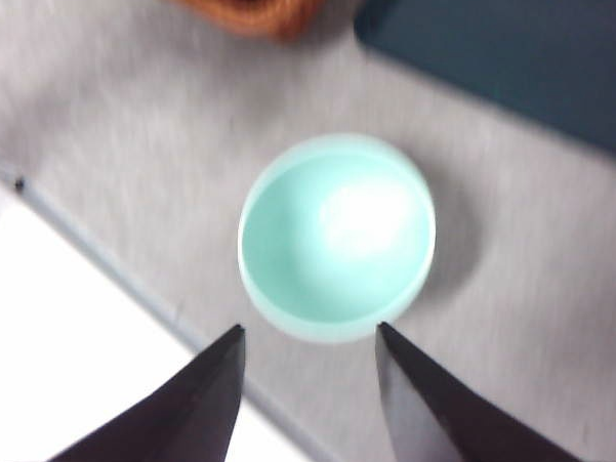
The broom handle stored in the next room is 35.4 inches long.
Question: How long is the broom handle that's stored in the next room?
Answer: The broom handle is 35.4 inches long.

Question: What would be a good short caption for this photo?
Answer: A gripper hovers near an empty mint-green bowl.

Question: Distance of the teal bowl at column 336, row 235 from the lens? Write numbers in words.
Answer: Thirty-three centimetres.

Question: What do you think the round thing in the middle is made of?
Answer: It looks like smooth, slightly shiny plastic, though it could be glazed ceramic.

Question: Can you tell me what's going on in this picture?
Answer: A pale mint-green bowl sits on a mottled grey surface in front of two dark gripper fingers, with a dark flat object, an orange-brown item and a white area around the edges.

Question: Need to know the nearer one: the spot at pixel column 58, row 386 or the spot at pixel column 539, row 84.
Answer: The spot at pixel column 539, row 84.

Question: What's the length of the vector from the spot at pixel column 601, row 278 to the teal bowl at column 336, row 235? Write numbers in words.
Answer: Sixteen centimetres.

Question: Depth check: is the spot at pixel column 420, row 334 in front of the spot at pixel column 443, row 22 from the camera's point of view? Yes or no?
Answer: Yes.

